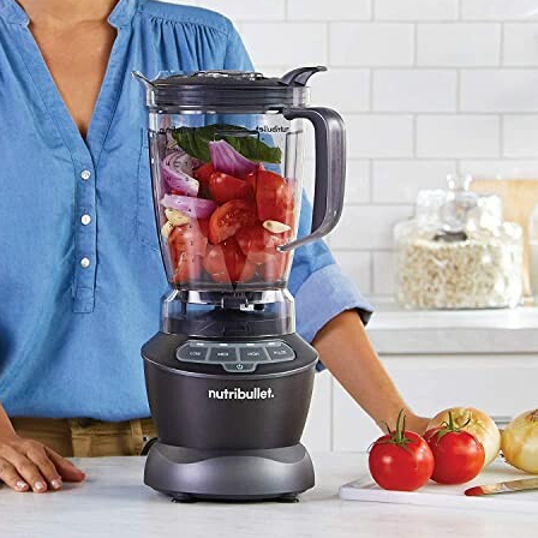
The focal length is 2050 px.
Please tell me whether the blender base foot or the surface at <109, 111> is farther from the camera.
the surface at <109, 111>

Estimate the distance between the camera and the blender lid at <229, 88>. Use feet. Round it. Write numbers in words.
six feet

For my depth test, please say which of the surface at <70, 1> and the red tomato at <401, 460> is the farther object.
the surface at <70, 1>

Camera distance of the surface at <138, 165>? Use feet. Round it. Write numbers in words.
eight feet

What's the camera's distance to the surface at <58, 0>? Use feet. Round it. Write numbers in words.
eight feet

